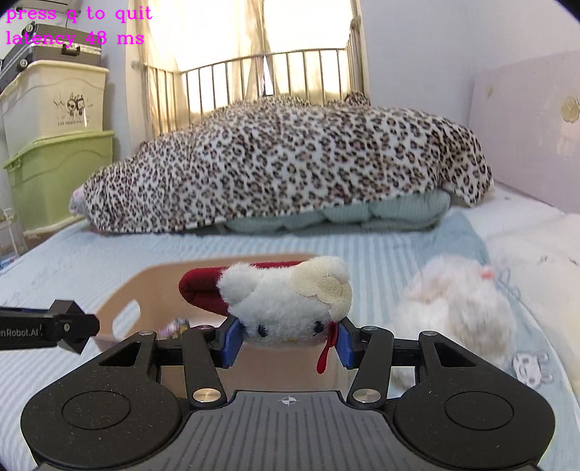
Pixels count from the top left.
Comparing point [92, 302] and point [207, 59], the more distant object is point [207, 59].
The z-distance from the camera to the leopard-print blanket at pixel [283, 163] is 0.7 meters.
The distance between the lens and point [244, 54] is 1.6 meters.
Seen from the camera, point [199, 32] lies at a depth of 1.5 meters.
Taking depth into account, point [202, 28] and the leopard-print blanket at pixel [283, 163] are 1.9 meters apart.
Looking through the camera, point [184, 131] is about 0.9 meters away.
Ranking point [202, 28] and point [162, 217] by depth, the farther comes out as point [202, 28].
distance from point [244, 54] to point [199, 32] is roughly 0.5 meters
